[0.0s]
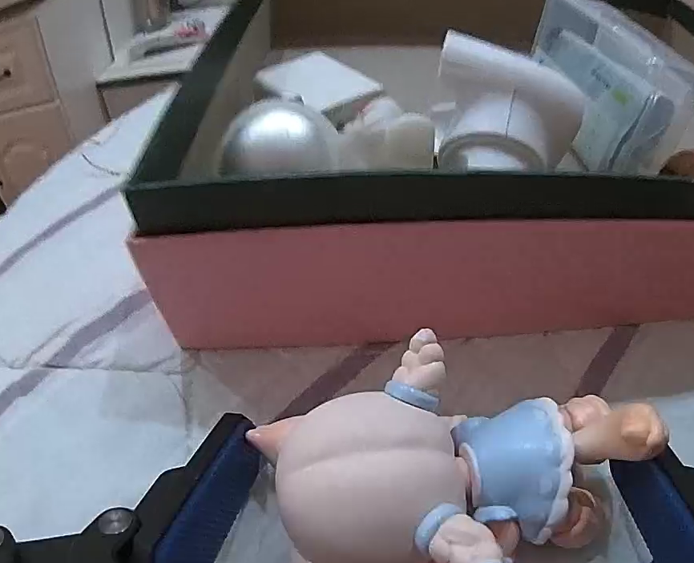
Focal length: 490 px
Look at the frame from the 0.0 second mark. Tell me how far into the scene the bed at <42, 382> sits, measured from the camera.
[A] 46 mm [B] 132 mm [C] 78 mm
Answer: [B]
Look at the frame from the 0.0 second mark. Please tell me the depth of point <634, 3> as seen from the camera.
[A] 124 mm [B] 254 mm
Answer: [B]
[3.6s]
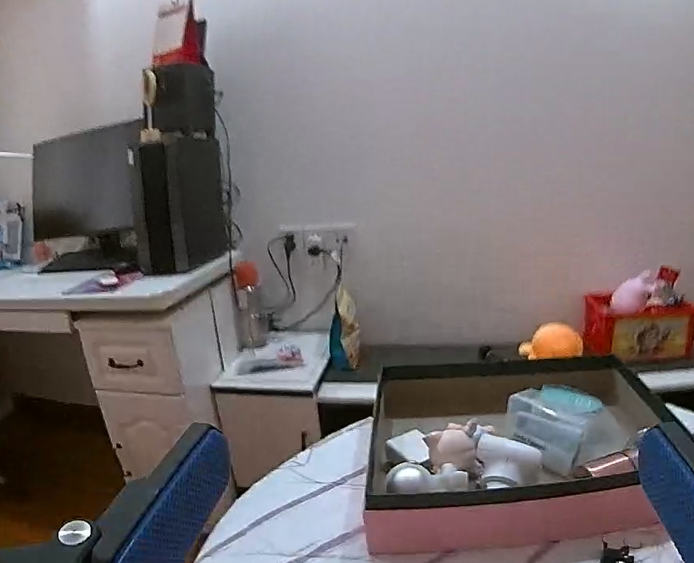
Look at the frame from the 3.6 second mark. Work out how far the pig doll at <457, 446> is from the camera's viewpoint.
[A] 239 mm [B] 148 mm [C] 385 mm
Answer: [C]
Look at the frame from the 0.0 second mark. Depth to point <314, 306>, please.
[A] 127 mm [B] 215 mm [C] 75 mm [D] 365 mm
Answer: [A]
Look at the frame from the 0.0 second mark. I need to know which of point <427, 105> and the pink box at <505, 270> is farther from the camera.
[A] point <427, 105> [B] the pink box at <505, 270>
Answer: [A]
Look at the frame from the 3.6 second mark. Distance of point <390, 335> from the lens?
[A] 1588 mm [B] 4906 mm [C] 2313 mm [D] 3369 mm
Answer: [A]
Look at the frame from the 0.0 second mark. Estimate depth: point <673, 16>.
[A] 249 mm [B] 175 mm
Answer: [A]
